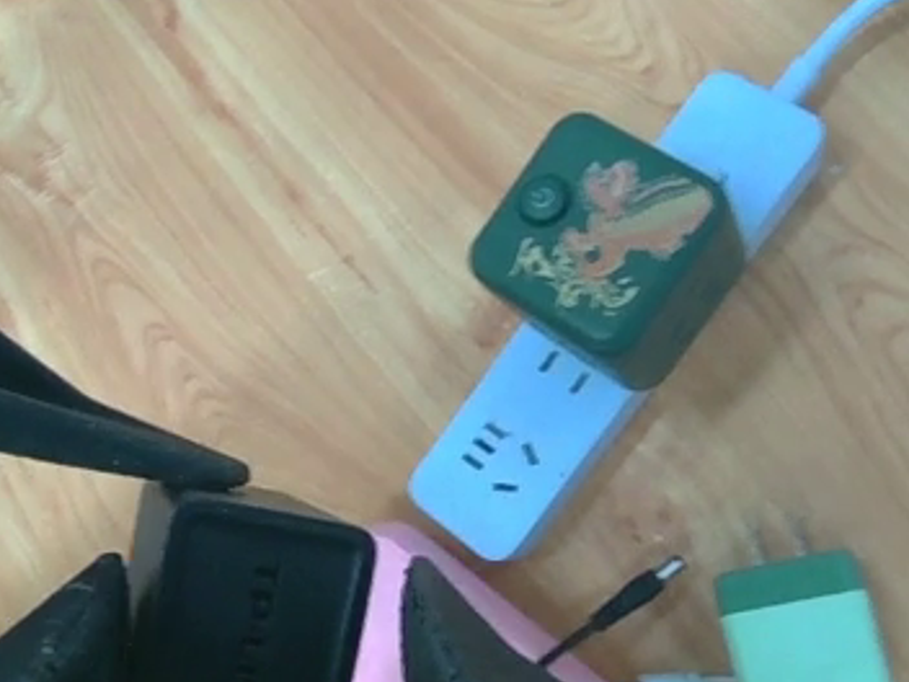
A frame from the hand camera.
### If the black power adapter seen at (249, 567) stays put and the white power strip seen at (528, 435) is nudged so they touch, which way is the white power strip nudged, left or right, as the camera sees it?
Left.

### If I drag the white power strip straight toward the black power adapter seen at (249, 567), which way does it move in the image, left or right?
Left.

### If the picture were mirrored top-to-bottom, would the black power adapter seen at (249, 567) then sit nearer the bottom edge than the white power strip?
No.

